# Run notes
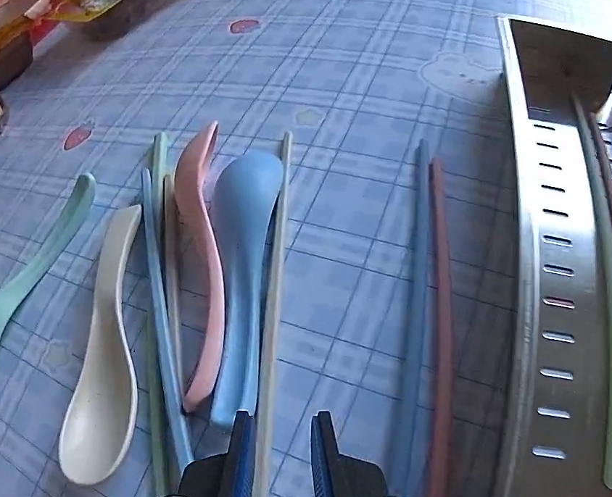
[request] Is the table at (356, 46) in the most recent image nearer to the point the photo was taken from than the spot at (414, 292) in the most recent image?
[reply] No
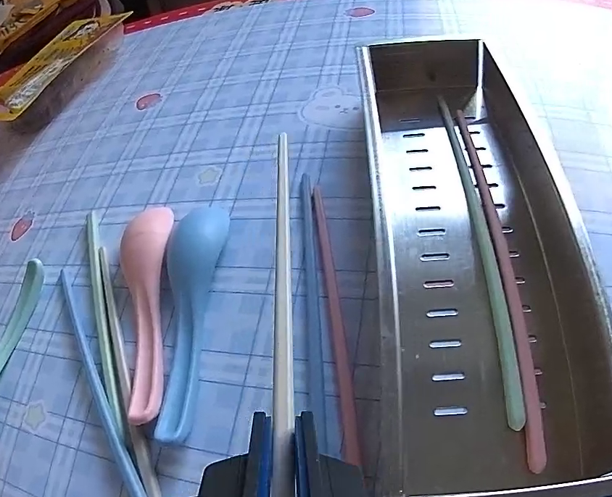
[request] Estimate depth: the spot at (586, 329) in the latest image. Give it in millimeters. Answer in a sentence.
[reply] Measured from the camera, the spot at (586, 329) in the latest image is 158 mm away.
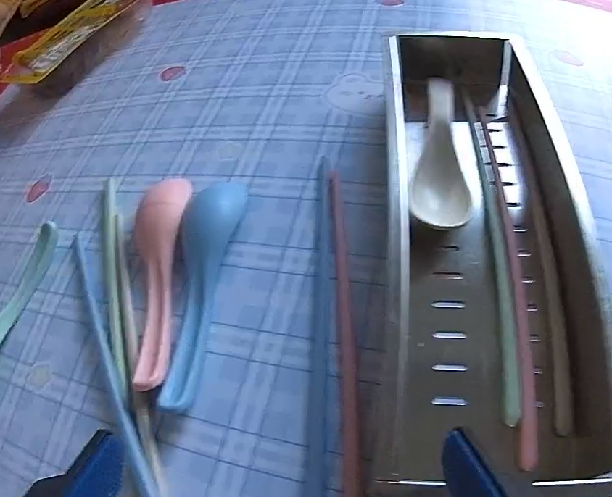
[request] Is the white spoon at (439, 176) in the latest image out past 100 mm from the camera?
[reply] Yes
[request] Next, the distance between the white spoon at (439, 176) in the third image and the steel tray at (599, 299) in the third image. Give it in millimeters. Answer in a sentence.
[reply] A straight line from the white spoon at (439, 176) in the third image to the steel tray at (599, 299) in the third image would be 110 mm long.
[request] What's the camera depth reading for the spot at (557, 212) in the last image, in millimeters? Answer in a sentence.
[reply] The distance from the camera to the spot at (557, 212) in the last image is 205 mm.
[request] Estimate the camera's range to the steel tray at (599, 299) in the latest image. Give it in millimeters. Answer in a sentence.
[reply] Relative to the camera, the steel tray at (599, 299) in the latest image sits at a depth of 154 mm.
